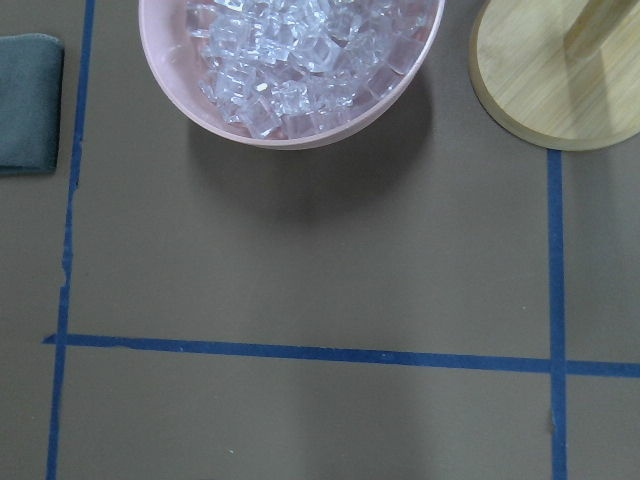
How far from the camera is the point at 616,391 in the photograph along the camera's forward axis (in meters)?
0.324

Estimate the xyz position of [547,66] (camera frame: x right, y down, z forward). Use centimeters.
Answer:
(16.7, -12.7, 34.1)

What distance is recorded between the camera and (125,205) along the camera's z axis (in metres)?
0.404

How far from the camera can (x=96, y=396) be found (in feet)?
1.287

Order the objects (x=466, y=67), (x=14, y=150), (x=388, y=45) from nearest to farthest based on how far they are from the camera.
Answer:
(x=388, y=45)
(x=466, y=67)
(x=14, y=150)

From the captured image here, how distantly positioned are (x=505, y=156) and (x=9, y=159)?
0.421 m

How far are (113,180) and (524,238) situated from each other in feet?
1.130

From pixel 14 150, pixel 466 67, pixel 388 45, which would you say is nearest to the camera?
pixel 388 45

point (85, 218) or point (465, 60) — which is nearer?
point (465, 60)

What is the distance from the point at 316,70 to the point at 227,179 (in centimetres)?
12.2

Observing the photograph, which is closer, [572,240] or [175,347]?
[572,240]

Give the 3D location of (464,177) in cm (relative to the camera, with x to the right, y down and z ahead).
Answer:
(11.0, -4.7, 35.6)

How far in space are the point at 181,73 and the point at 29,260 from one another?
0.229 m

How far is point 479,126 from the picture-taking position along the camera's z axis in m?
0.357

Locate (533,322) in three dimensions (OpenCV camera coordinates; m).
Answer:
(0.155, 0.061, 0.337)

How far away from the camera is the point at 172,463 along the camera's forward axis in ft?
1.231

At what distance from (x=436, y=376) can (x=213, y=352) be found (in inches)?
6.98

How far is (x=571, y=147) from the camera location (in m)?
0.340

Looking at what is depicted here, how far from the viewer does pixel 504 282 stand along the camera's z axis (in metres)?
0.343

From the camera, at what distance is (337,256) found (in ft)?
1.204

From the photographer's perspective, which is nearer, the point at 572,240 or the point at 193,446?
the point at 572,240

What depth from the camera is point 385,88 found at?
1.022ft

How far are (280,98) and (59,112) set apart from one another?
232 mm
